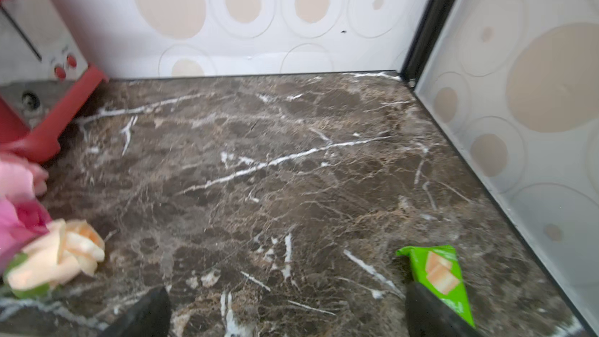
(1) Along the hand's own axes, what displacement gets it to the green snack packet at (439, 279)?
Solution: Right by 122 mm / down by 79 mm / forward by 72 mm.
